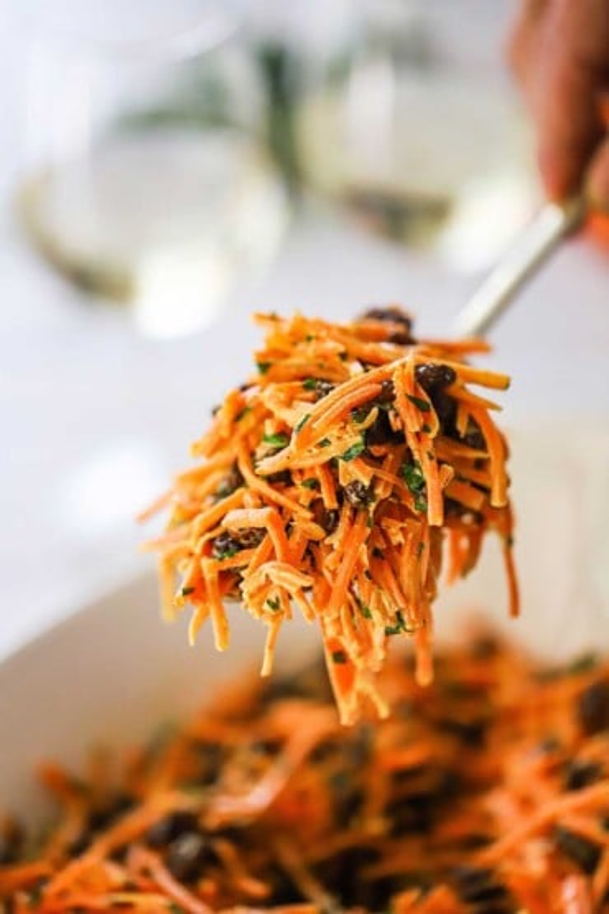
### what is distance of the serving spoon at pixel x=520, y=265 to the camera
Somewhere near 22.7 inches.

